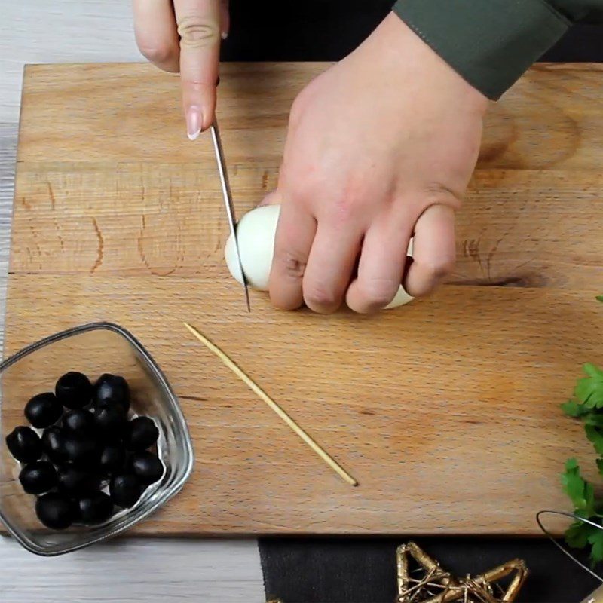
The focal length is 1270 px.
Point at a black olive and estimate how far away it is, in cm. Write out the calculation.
Pixel: (77, 481)
Edges: (58, 478), (99, 485)
Span in the image = √((99 − 58)² + (485 − 478)²) = 42 px
Real span ≈ 1.8 cm
Depth = focal length × real span ÷ span in the image = 1270 × 1.8 ÷ 42 = 54.4 cm
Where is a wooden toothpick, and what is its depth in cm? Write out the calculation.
Pixel: (274, 407)
Edges: (185, 322), (357, 484)
Span in the image = √((357 − 185)² + (484 − 322)²) = 236 px
Real span ≈ 10.8 cm
Depth = focal length × real span ÷ span in the image = 1270 × 10.8 ÷ 236 = 58.1 cm
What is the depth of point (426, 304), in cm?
59.9
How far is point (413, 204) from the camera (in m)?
0.528
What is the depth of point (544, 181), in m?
0.617
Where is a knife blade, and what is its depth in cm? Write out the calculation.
Pixel: (228, 200)
Edges: (214, 119), (249, 310)
Span in the image = √((249 − 214)² + (310 − 119)²) = 194 px
Real span ≈ 9.1 cm
Depth = focal length × real span ÷ span in the image = 1270 × 9.1 ÷ 194 = 59.6 cm
